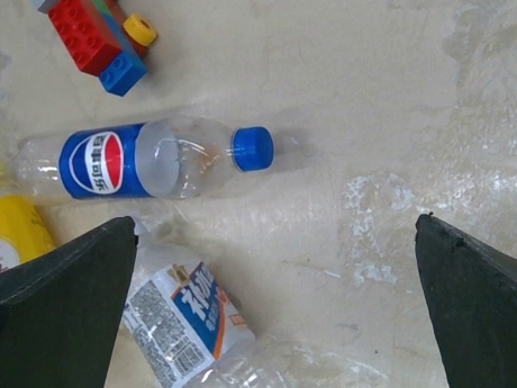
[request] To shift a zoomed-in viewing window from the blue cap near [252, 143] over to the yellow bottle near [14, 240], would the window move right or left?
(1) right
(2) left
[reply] 2
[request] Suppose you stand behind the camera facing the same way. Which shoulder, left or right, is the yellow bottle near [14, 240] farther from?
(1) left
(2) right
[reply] 2
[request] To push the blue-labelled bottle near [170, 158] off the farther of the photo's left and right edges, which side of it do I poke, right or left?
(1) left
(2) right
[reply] 1
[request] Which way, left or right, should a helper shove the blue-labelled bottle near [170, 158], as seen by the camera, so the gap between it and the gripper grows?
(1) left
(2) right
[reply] 1
